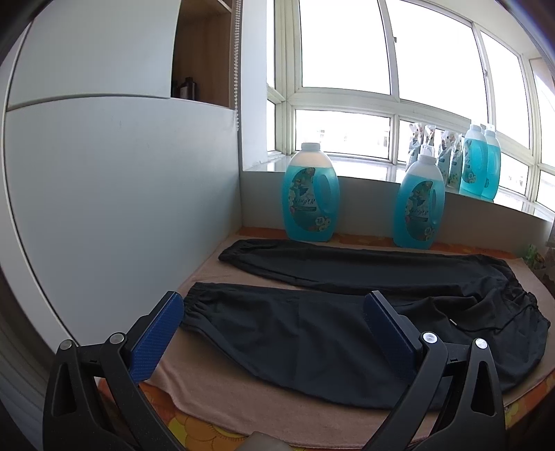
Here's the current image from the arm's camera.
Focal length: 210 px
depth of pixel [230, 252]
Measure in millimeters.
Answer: Roughly 489 mm
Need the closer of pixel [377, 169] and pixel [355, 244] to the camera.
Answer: Pixel [355, 244]
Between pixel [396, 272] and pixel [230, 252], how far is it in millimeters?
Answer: Roughly 389 mm
